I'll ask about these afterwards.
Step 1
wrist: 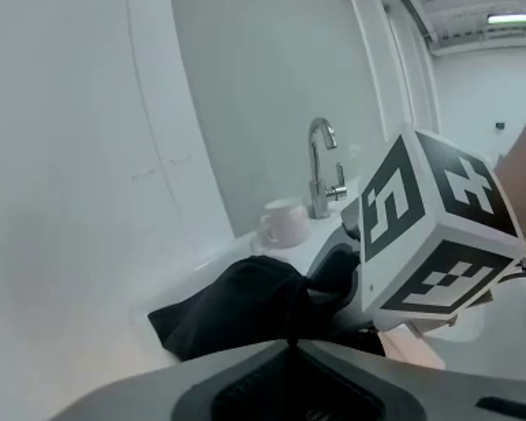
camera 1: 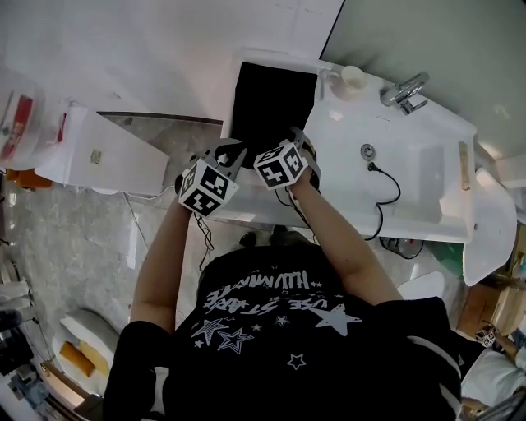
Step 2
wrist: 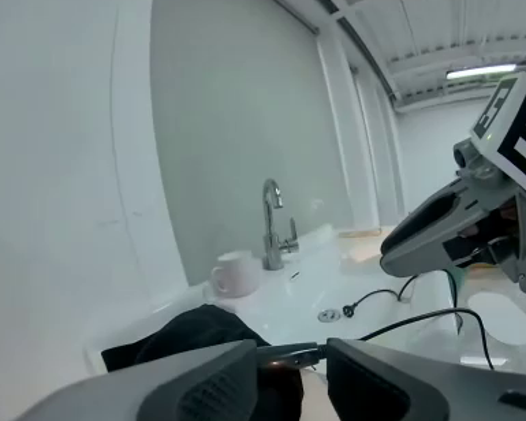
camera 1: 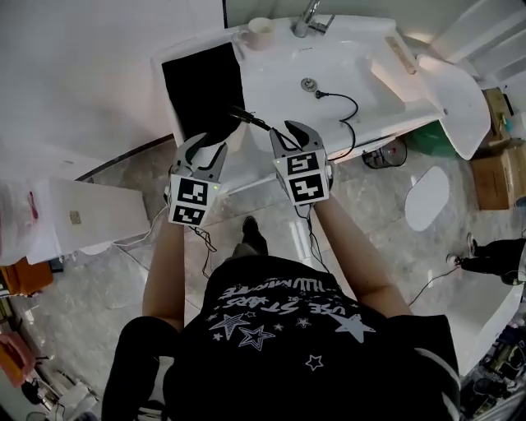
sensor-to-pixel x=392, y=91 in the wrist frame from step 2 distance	324.8 centimeters
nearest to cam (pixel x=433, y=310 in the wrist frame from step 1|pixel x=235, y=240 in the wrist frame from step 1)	pixel x=433, y=310 in the wrist frame from step 1
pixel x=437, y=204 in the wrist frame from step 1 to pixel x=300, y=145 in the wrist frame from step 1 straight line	79.4 centimeters
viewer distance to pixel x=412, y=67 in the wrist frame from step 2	253.4 centimeters
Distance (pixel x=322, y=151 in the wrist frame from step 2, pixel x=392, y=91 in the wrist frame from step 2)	327.8 centimeters
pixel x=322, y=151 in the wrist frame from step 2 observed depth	143.3 centimeters
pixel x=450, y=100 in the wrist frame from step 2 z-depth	301.5 centimeters
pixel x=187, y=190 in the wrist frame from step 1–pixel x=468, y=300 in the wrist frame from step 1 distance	42.3 centimeters
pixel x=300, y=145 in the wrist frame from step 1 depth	80.6 centimeters
